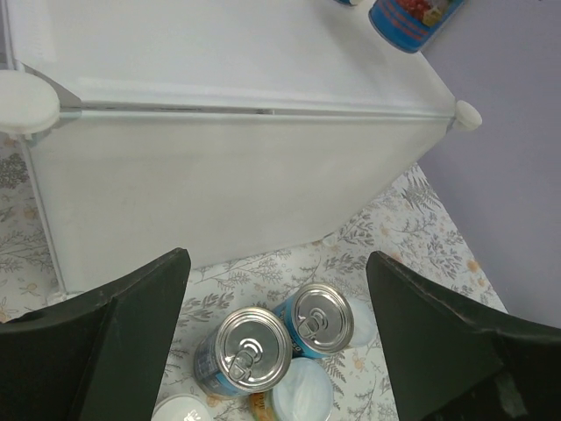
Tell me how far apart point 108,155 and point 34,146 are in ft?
0.130

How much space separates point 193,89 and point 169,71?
20 millimetres

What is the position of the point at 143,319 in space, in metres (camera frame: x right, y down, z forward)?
(-0.043, 0.032, 0.104)

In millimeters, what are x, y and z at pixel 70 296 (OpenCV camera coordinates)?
(-246, 93, 391)

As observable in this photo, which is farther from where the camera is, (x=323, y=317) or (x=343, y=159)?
(x=323, y=317)

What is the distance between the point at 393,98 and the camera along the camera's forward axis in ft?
1.083

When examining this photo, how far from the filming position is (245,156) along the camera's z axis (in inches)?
11.03

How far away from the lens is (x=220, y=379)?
1.120 ft

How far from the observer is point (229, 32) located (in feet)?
0.900

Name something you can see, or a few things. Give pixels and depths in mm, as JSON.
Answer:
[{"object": "cans", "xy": [252, 346], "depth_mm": 358}]

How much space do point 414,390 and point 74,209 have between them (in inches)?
10.01

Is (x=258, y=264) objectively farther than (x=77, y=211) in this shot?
Yes

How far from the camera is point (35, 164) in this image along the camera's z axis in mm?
199

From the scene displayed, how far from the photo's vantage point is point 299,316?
1.300 feet

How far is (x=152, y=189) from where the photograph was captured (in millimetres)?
271

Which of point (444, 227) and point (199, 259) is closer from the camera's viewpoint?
point (199, 259)

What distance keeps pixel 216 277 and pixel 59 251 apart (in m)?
0.229

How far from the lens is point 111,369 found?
86 mm
